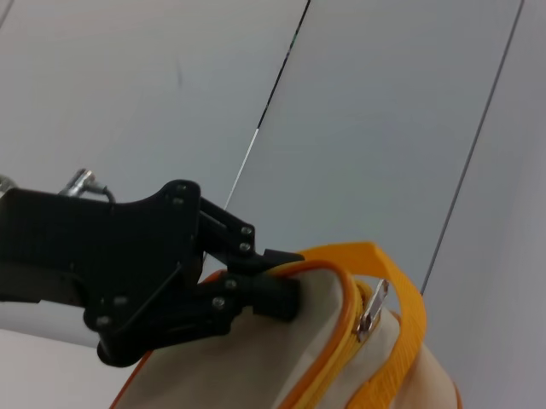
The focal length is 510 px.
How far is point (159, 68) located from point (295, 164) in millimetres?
251

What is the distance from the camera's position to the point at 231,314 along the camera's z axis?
19.4cm

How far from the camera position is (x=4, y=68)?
0.66m

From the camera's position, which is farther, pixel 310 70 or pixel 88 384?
pixel 310 70

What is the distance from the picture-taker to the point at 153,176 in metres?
0.80

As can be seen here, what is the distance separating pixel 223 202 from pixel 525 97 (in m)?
0.49

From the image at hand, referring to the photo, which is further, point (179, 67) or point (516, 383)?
point (179, 67)

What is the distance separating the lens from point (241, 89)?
0.86m

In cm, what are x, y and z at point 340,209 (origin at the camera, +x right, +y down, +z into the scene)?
(8.5, 0.5, 70.4)

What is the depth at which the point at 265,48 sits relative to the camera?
876 millimetres

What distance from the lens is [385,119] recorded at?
0.70 metres

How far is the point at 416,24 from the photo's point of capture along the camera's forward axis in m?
0.72

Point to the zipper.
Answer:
[351, 337]

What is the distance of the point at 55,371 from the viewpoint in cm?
63.5

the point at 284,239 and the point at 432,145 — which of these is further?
the point at 284,239

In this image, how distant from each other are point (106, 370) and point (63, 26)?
0.47 m

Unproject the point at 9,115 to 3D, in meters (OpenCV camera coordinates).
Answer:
(-0.345, -0.116, 0.668)

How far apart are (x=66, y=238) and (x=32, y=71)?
554 mm
